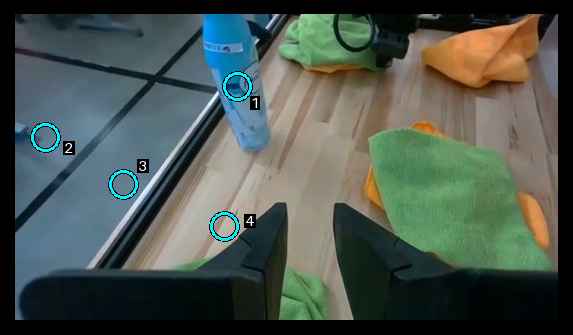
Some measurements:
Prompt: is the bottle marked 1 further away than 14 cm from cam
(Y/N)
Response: Y.

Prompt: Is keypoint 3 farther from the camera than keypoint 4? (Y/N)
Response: Y.

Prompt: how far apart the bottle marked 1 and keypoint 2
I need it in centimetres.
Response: About 210.3 cm.

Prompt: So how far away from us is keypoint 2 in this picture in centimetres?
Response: About 177.6 cm.

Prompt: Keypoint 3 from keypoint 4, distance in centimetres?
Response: About 139.4 cm.

